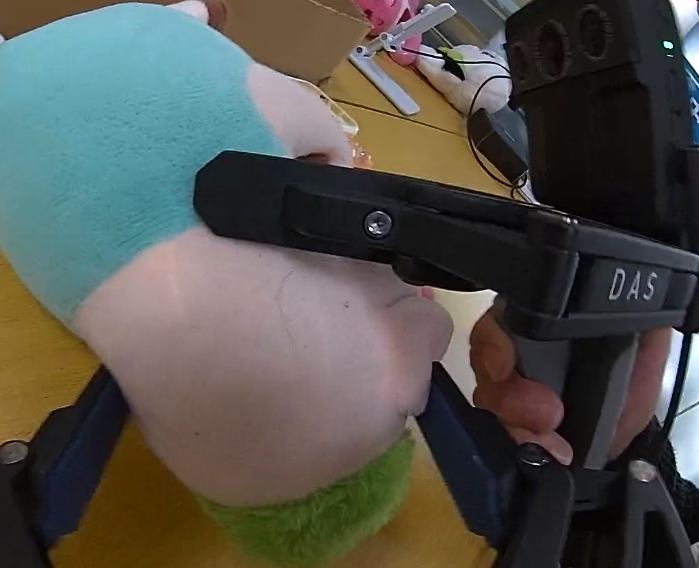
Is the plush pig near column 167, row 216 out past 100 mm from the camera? Nope
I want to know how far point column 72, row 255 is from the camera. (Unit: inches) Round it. Around 3 in
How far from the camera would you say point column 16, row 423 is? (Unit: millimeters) Around 95 mm
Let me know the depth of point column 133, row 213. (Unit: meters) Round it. Around 0.08 m
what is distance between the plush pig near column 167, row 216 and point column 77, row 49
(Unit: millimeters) Around 46 mm
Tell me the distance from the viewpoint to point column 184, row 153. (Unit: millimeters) Around 81 mm
